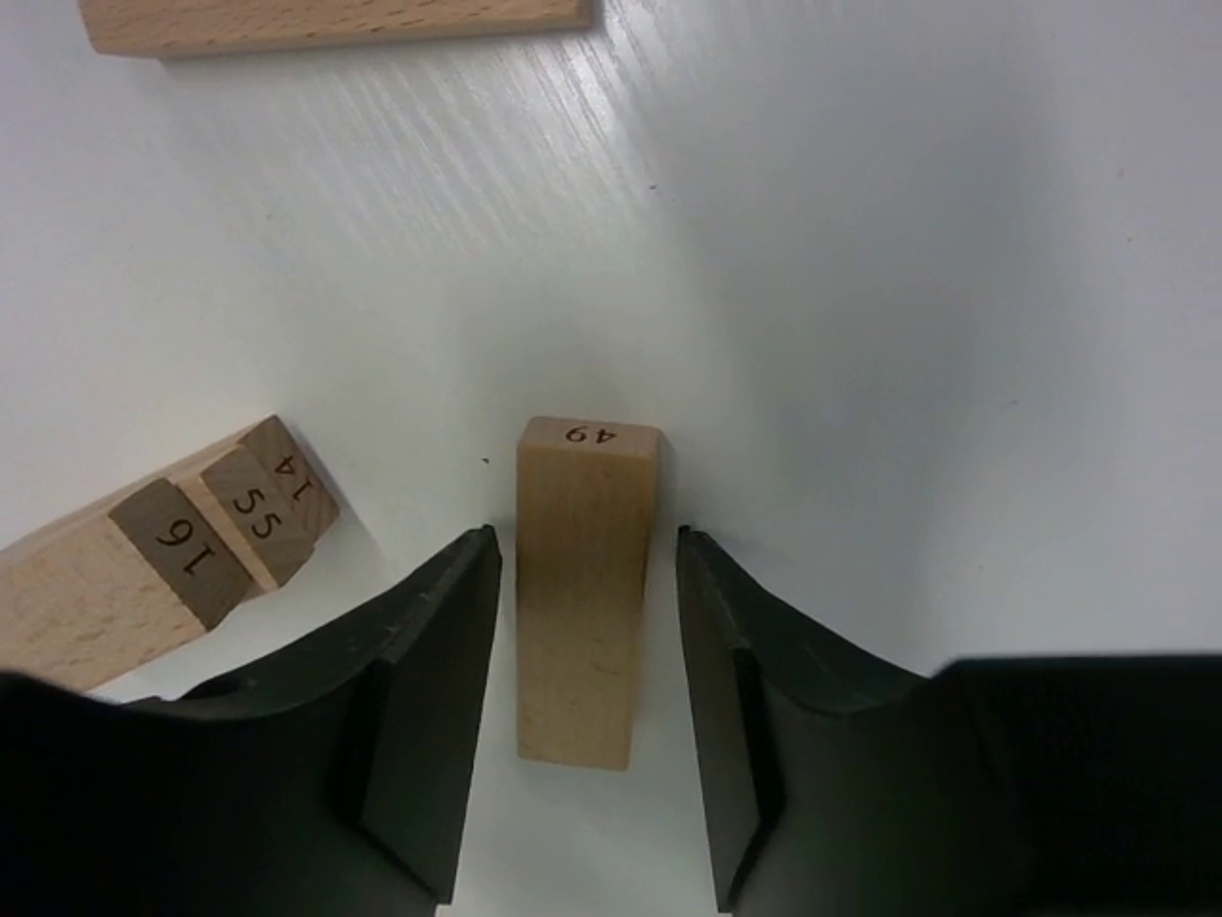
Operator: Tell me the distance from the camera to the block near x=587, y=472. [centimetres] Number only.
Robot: 13.3
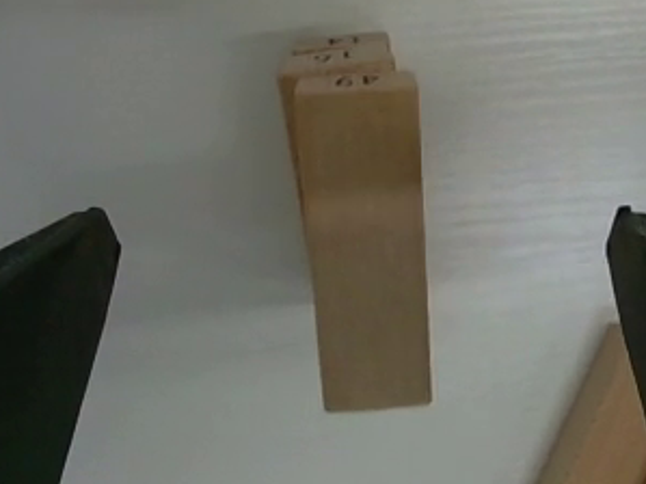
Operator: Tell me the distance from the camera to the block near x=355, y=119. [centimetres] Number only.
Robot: 16.9
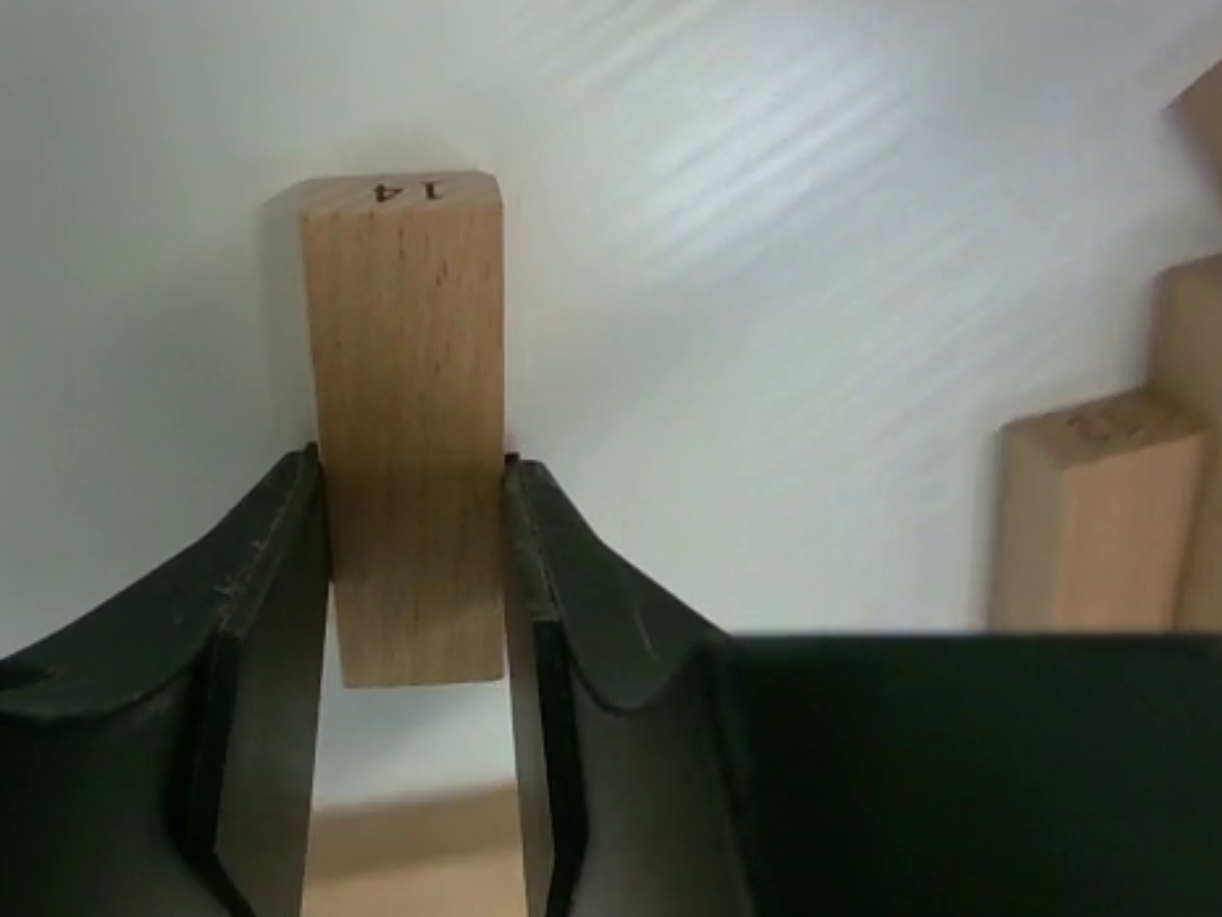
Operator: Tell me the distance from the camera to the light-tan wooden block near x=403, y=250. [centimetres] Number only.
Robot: 11.9
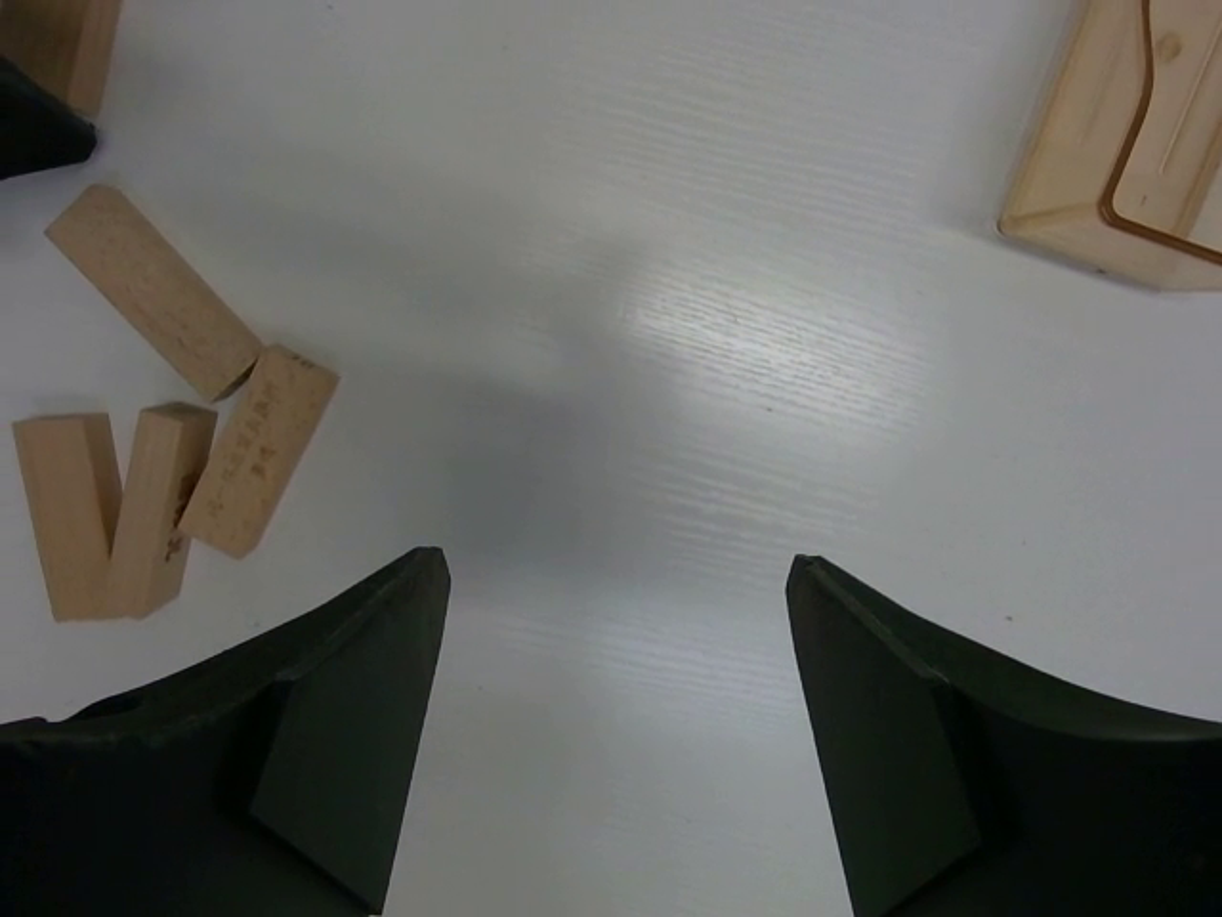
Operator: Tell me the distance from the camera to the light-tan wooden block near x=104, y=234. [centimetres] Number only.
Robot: 25.0
